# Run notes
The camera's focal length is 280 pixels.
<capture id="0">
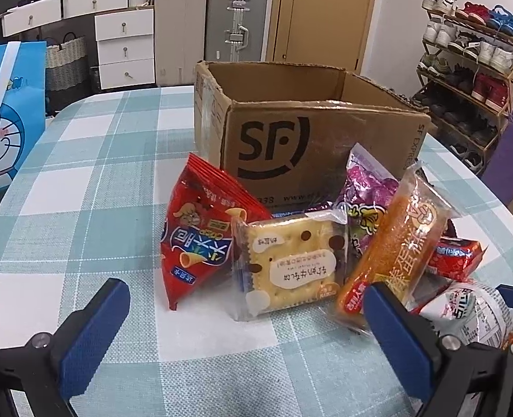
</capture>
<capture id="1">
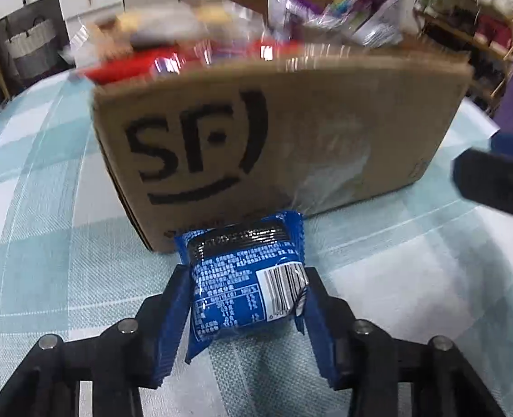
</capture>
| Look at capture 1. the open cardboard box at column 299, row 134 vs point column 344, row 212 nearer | The open cardboard box at column 299, row 134. |
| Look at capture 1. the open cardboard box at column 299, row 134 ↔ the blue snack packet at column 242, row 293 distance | 6.9 centimetres. |
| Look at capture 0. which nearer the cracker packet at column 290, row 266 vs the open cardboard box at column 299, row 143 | The cracker packet. |
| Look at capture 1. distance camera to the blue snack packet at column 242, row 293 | 10.6 centimetres. |
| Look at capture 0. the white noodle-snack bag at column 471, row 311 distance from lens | 14.0 centimetres. |
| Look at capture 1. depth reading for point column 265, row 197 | 14.1 centimetres. |
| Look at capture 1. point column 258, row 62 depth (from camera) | 8.4 centimetres. |
